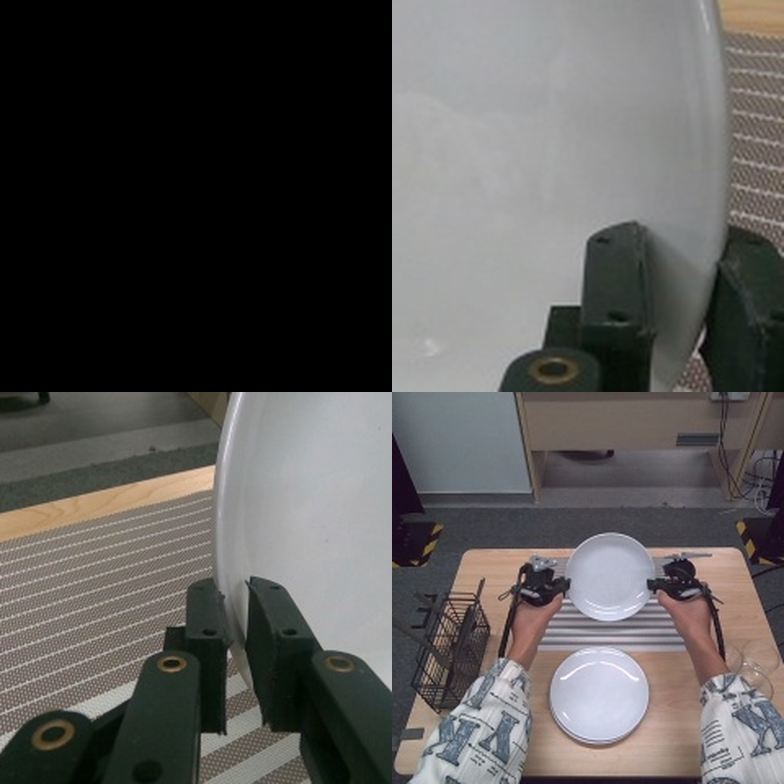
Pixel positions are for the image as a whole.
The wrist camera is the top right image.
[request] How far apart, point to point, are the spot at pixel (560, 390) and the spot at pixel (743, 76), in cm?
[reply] ~23.7 cm
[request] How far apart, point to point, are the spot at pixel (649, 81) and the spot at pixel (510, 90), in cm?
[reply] ~2.9 cm
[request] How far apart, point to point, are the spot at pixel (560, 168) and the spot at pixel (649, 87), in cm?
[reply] ~2.4 cm
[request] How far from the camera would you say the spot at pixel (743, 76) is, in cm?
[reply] I'd say 27.6 cm.
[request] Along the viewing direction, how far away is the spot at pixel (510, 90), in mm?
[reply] 107 mm or so.
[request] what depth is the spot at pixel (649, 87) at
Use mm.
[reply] I'd say 88 mm.
